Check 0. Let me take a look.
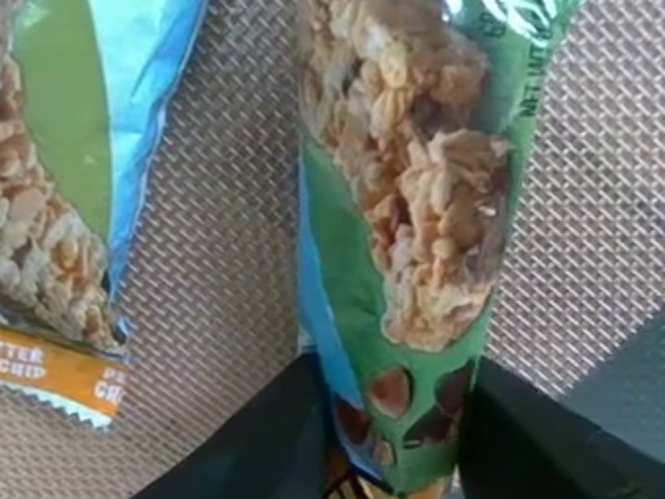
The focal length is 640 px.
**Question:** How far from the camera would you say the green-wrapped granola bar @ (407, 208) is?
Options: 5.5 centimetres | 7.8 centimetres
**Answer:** 7.8 centimetres

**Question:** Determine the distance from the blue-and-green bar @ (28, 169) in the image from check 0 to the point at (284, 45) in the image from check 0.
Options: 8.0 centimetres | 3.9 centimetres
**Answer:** 3.9 centimetres

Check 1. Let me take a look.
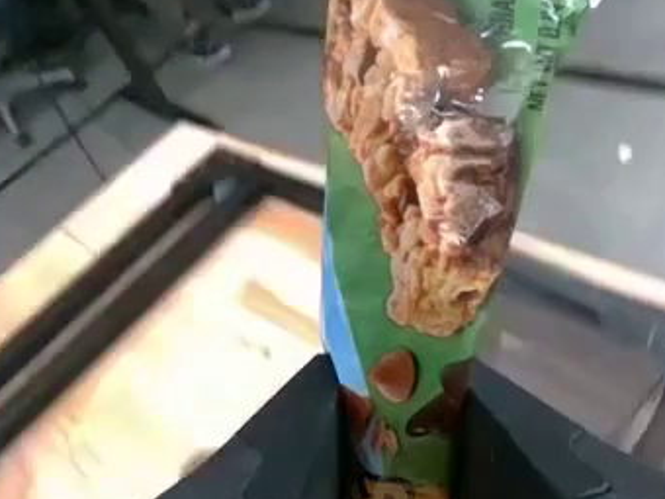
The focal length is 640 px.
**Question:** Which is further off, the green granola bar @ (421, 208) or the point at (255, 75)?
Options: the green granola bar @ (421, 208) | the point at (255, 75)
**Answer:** the point at (255, 75)

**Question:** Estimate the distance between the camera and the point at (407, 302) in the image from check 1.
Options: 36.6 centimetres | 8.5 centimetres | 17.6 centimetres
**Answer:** 8.5 centimetres

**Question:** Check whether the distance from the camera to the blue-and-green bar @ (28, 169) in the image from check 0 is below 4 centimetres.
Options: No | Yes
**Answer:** No

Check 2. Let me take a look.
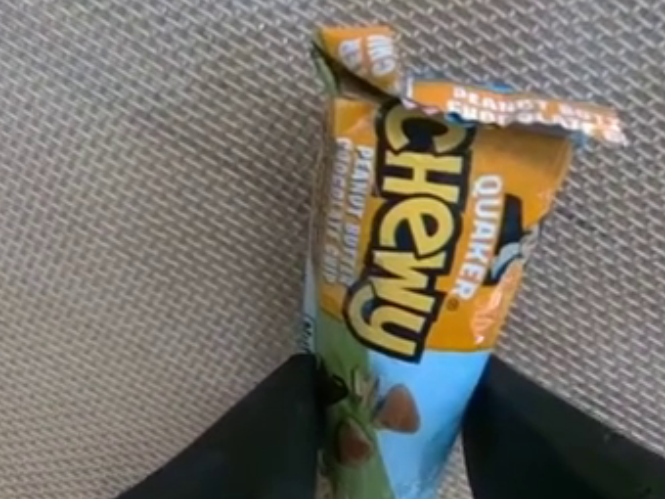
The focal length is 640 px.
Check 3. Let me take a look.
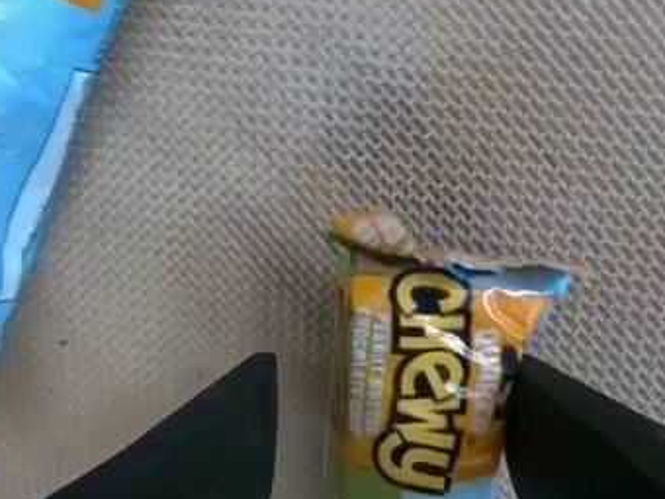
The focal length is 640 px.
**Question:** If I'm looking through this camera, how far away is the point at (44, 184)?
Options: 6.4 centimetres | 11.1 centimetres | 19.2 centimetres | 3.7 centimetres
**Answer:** 11.1 centimetres

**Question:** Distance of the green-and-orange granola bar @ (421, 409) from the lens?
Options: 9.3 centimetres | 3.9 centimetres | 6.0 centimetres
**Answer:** 9.3 centimetres

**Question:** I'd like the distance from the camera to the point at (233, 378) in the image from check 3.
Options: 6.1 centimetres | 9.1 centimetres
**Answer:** 9.1 centimetres

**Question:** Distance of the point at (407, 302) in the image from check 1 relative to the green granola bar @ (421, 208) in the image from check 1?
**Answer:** 1.3 centimetres.

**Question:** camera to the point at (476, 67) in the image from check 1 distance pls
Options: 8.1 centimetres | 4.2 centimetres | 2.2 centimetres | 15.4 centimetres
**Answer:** 8.1 centimetres

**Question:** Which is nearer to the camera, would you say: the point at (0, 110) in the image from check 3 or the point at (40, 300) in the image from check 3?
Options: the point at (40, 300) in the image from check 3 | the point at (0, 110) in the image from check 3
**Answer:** the point at (0, 110) in the image from check 3

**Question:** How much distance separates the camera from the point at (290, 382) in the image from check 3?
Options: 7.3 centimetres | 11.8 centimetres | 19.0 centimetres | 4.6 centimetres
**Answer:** 11.8 centimetres

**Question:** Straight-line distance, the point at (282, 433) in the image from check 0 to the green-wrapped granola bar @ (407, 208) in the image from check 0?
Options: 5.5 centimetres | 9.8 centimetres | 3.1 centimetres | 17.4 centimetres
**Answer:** 3.1 centimetres

